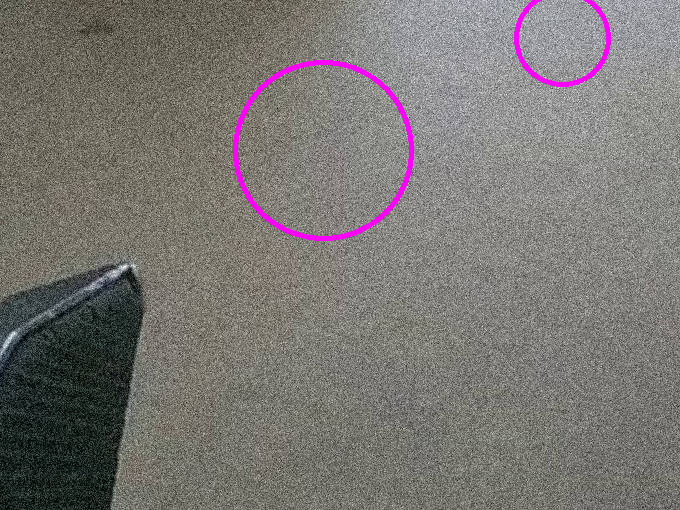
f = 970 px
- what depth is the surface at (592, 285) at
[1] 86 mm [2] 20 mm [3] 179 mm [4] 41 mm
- 3
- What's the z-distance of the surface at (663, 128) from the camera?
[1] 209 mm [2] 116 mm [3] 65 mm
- 1
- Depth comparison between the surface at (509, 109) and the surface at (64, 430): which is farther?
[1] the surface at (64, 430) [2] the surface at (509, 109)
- 2
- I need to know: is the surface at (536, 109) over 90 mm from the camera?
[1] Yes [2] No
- 1
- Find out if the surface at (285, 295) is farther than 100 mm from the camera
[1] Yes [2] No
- 1
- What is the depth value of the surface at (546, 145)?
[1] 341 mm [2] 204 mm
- 2
